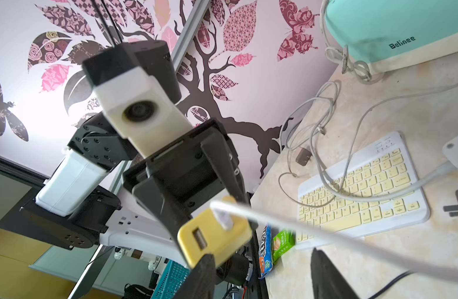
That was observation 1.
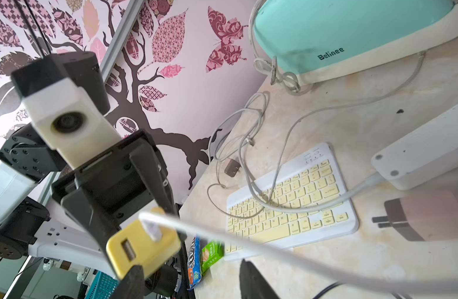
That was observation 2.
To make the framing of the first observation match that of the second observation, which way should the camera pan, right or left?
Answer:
right
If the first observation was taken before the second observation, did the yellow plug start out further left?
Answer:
no
